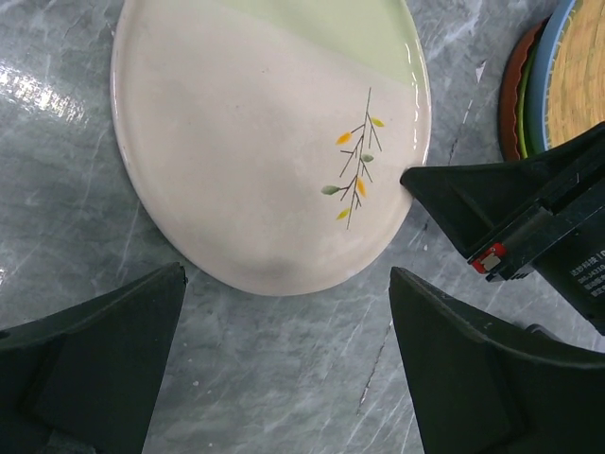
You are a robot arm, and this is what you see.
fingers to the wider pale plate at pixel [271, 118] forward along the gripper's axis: 10.0 centimetres
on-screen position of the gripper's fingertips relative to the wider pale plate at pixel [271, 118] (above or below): below
